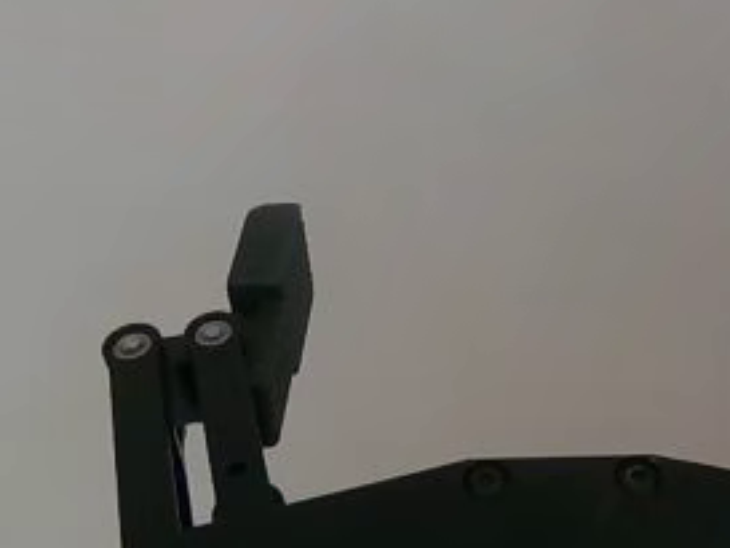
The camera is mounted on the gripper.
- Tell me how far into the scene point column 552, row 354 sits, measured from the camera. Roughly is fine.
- 489 millimeters
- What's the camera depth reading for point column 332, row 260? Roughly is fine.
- 462 millimeters
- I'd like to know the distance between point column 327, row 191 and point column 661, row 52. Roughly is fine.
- 168 millimeters
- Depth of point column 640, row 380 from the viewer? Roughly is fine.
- 500 millimeters
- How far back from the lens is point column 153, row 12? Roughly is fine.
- 415 millimeters
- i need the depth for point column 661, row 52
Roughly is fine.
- 471 millimeters
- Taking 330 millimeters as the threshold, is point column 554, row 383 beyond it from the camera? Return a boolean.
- true
